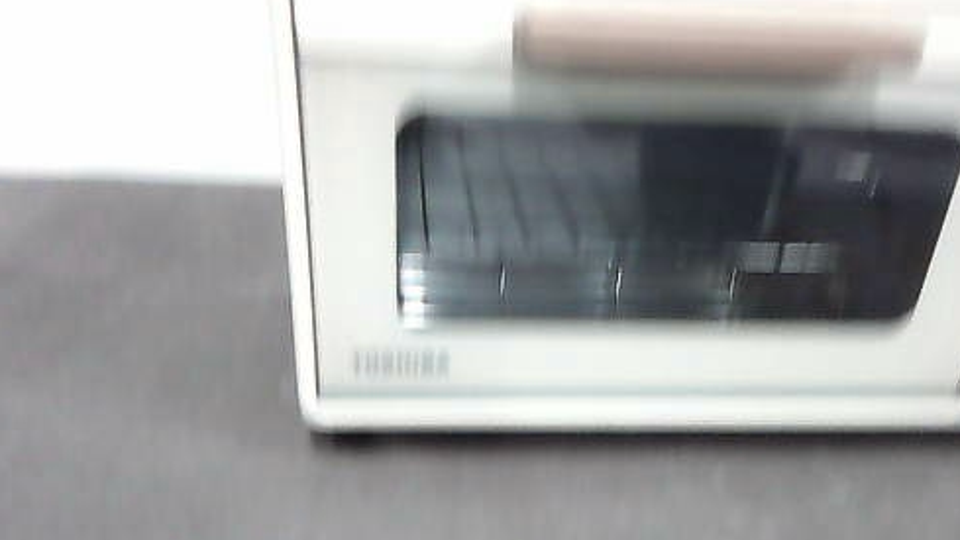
### Sanity check: how long is the handle at (554,36) really in millimetres? Roughly is fine. Leave out the unit.
148

### How much distance separates the camera from the handle at (554,36) in millimetres? Roughly is fine. Leave out the unit.
306

